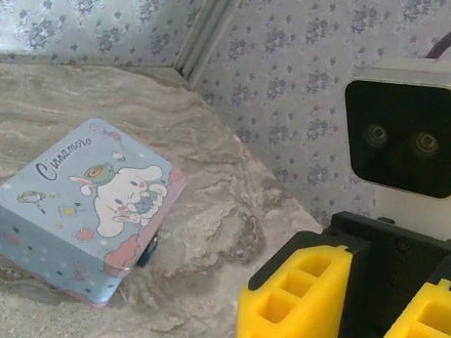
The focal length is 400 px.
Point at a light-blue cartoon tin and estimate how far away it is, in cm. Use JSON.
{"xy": [77, 217], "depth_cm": 36.0}
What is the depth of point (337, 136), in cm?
70.9
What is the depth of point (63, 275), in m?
0.370
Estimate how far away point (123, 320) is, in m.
0.406
